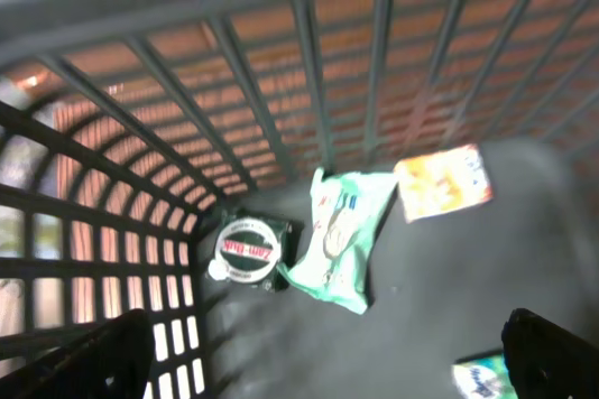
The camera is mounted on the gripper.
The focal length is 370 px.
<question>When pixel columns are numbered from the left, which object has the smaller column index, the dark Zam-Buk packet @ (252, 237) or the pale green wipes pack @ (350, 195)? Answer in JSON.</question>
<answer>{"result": "the dark Zam-Buk packet"}</answer>
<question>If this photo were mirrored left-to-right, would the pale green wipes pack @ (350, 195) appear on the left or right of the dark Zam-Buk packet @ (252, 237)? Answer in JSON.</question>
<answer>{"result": "left"}</answer>
